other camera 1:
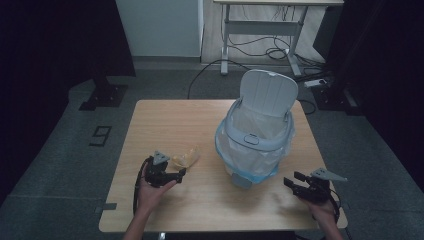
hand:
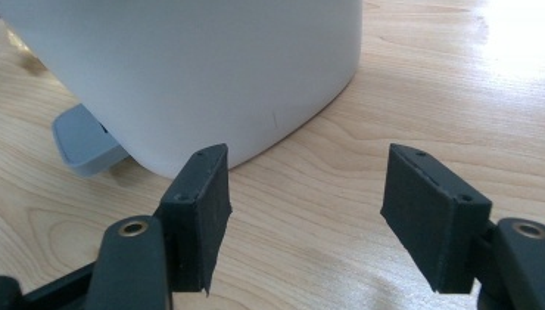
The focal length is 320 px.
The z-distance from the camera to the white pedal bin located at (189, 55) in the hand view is 13.3 cm.
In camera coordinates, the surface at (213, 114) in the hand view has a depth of 15.8 cm.
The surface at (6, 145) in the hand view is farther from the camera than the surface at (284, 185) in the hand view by 8.6 cm.
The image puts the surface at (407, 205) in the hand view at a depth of 8.7 cm.
